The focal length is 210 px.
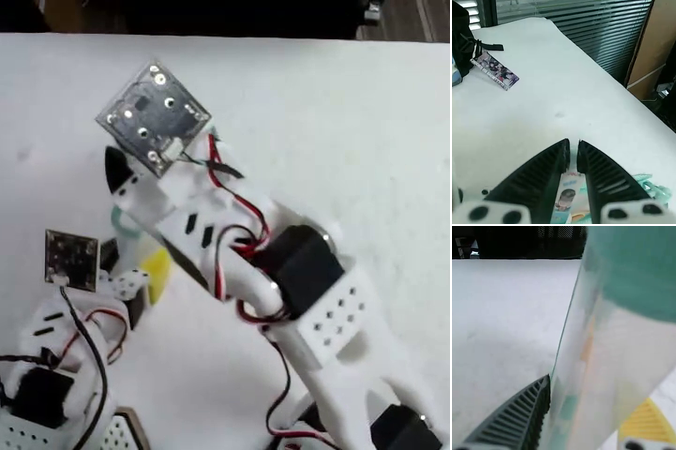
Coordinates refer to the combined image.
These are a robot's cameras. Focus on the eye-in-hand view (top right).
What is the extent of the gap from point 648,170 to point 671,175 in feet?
0.150

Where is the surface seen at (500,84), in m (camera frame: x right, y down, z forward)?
(-0.138, -0.059, 0.477)

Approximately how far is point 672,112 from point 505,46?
0.526 meters

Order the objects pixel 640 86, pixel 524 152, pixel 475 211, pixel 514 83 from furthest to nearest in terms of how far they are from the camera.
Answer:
pixel 640 86
pixel 514 83
pixel 524 152
pixel 475 211

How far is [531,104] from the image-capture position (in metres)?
0.463

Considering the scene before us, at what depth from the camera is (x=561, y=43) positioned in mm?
618

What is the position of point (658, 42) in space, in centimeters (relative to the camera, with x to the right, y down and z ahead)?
(48.9, -35.9, 105.7)

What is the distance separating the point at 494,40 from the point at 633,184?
579mm

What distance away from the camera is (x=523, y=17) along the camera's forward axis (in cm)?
69.2

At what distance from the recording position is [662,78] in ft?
4.574

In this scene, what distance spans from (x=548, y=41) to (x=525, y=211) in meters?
0.592

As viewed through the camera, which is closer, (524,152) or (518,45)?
(524,152)

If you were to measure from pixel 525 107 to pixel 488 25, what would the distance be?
12.99 inches

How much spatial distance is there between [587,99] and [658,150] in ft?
0.629

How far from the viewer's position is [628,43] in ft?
3.570

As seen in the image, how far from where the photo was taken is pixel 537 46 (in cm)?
59.2

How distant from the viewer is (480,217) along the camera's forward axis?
73 mm

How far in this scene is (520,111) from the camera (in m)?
0.446

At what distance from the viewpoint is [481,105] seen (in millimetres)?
444

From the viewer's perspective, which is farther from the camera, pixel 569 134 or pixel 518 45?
pixel 518 45

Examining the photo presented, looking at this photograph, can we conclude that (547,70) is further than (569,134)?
Yes

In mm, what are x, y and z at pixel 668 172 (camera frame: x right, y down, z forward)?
(207, 120, 402)

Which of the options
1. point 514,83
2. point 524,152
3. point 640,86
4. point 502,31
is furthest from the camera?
point 640,86
